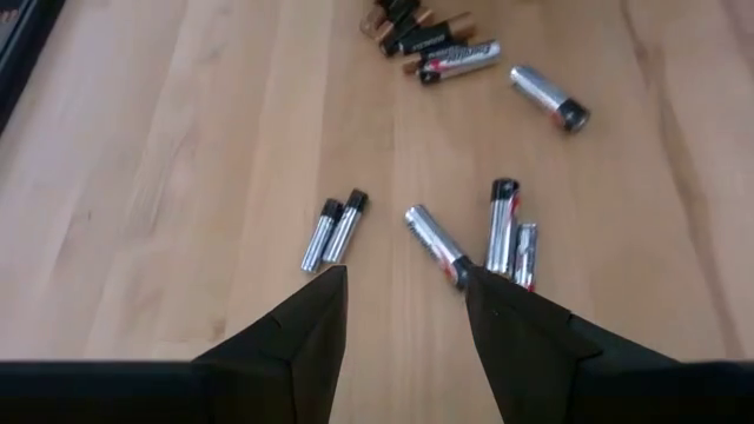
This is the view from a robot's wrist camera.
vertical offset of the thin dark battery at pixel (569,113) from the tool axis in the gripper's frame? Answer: You'd move 3.8 cm up.
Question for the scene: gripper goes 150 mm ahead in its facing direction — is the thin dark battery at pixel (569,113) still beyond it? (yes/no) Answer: No.
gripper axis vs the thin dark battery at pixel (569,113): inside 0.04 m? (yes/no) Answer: No.
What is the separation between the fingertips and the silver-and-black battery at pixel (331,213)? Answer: 11.0 cm, roughly.
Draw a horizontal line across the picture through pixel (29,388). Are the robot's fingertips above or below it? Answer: In the picture, the robot's fingertips are above pixel (29,388).
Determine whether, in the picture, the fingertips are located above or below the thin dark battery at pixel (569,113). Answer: In the picture, the fingertips are below the thin dark battery at pixel (569,113).
